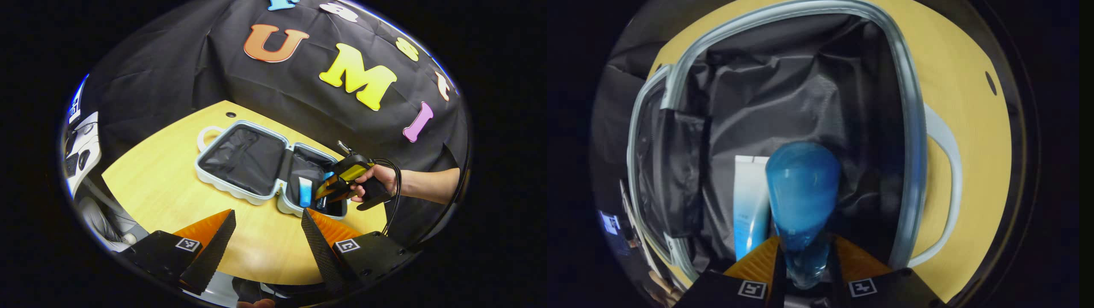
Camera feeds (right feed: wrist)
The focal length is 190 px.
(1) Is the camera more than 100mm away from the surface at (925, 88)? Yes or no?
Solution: yes
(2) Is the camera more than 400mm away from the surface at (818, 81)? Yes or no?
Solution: no
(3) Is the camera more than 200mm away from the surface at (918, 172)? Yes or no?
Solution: no
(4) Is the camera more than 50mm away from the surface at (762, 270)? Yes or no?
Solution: yes
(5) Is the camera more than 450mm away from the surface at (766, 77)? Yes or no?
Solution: no
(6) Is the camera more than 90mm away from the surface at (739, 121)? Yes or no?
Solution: yes
